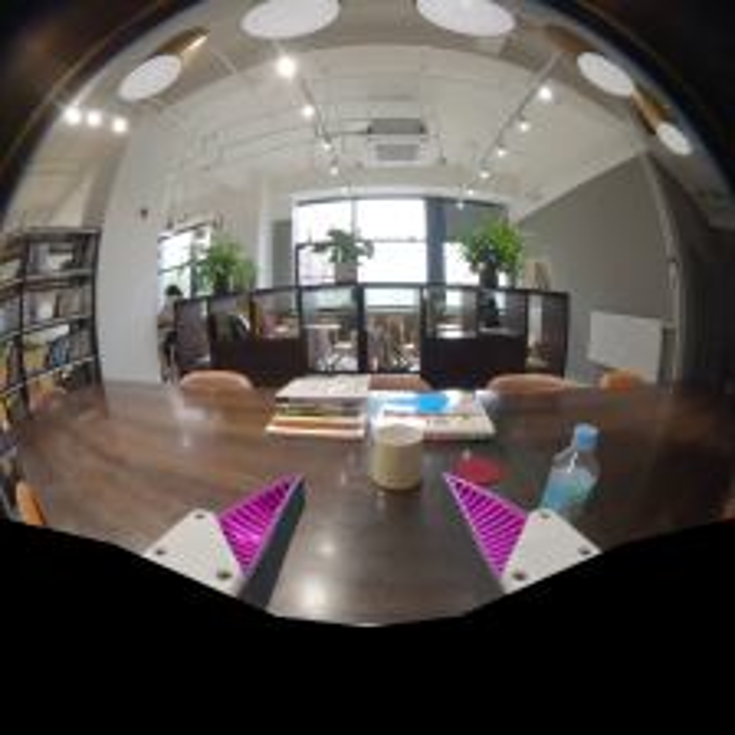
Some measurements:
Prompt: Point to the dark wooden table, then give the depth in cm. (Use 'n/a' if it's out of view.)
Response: (198, 444), 58.0 cm

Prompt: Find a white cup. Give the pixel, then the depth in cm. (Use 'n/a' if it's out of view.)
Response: (398, 454), 43.6 cm

